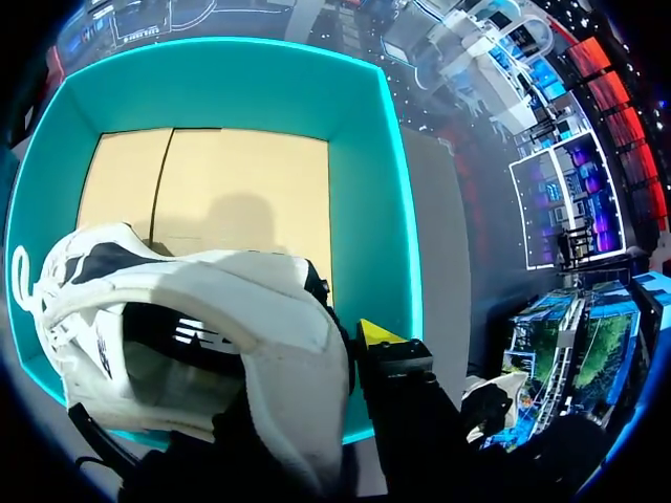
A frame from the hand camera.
[request] Find the distance between point x=346, y=204 and the camera.
A. 10.1 centimeters
B. 14.9 centimeters
C. 6.9 centimeters
D. 22.0 centimeters
[reply] D
[request] Estimate the distance from the camera to point x=373, y=239.
A. 17.2 centimeters
B. 80.9 centimeters
C. 37.3 centimeters
[reply] A
[request] Which one's further back, point x=182, y=108 or point x=404, y=247?
A. point x=404, y=247
B. point x=182, y=108
[reply] B
